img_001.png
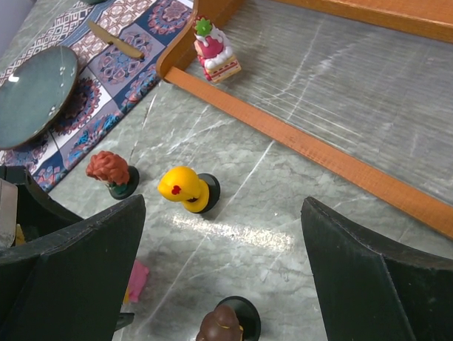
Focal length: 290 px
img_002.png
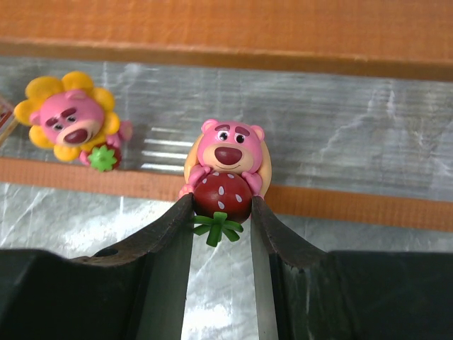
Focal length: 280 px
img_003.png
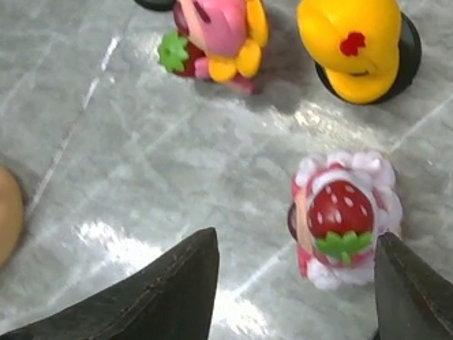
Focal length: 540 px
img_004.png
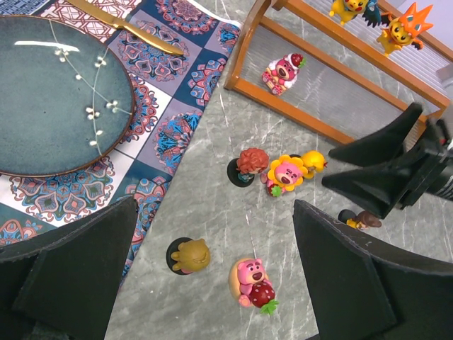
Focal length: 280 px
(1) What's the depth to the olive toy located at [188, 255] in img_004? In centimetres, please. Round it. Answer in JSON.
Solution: {"answer_cm": 31}
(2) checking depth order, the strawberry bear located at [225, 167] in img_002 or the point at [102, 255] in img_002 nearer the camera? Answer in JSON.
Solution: {"answer": "point at [102, 255] in img_002"}
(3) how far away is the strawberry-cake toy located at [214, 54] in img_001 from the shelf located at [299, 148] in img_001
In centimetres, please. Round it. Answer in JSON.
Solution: {"answer_cm": 14}
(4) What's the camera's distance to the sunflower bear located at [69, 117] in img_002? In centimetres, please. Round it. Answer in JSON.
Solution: {"answer_cm": 17}
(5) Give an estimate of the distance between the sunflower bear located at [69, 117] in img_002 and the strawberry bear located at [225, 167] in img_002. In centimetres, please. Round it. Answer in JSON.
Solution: {"answer_cm": 10}
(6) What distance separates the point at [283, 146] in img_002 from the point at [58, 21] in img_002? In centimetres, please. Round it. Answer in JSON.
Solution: {"answer_cm": 17}
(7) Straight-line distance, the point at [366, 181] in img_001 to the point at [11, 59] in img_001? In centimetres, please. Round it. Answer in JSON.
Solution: {"answer_cm": 77}
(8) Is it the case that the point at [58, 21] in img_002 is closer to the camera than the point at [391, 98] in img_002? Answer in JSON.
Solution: {"answer": true}
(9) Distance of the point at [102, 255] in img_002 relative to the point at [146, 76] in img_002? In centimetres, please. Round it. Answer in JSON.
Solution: {"answer_cm": 20}
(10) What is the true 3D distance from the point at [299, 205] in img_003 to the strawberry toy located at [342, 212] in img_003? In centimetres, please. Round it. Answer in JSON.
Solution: {"answer_cm": 3}
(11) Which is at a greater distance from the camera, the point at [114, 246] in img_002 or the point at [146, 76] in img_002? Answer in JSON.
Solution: {"answer": "point at [146, 76] in img_002"}
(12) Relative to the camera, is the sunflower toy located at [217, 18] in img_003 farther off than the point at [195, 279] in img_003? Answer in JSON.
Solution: {"answer": true}
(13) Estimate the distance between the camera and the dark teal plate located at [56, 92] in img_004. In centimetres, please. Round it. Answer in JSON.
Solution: {"answer_cm": 35}
